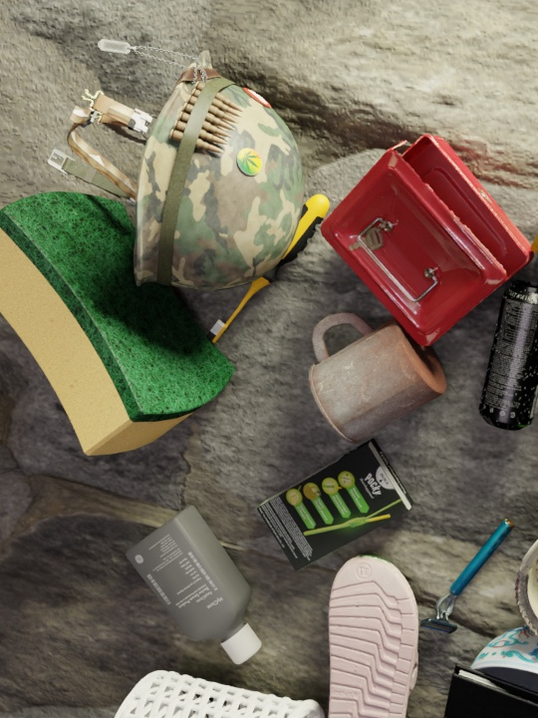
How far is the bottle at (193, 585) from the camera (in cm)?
101.5
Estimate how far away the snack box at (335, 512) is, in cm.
96.2
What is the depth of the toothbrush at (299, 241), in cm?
92.9
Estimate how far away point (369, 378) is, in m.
0.838
